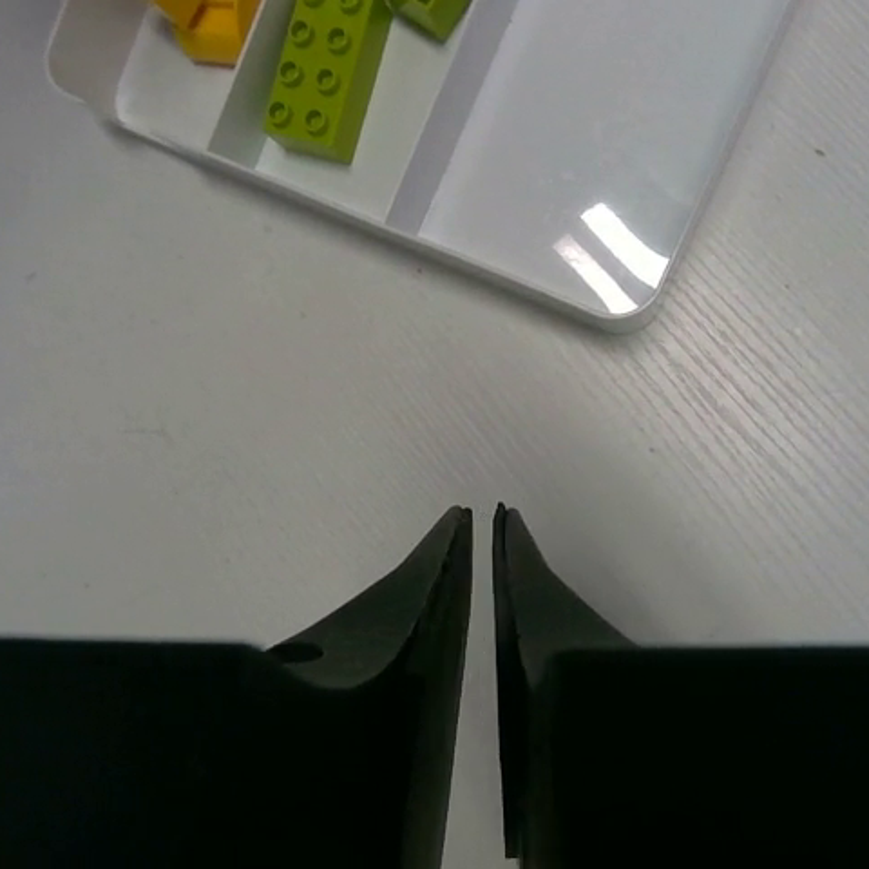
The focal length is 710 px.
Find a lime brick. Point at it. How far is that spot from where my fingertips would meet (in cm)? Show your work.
Where the fingertips would meet: pixel (482, 524), depth: about 14.9 cm
Lime brick: pixel (337, 37), depth: about 27.3 cm
Ahead = object depth - fingertip depth = 27.3 - 14.9 = 12.4 cm
Right of the fingertips: about -6.2 cm
Down from the fingertips: about -17.5 cm
Straight-line distance = sqrt(ahead^2 + right^2 + down^2) = sqrt(12.4^2 + (-6.2)^2 + (-17.5)^2) = 22.3 cm
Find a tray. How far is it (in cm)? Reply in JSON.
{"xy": [542, 152], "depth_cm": 27.7}
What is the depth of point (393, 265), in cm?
29.1
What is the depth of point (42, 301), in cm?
32.5
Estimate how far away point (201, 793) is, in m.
0.03
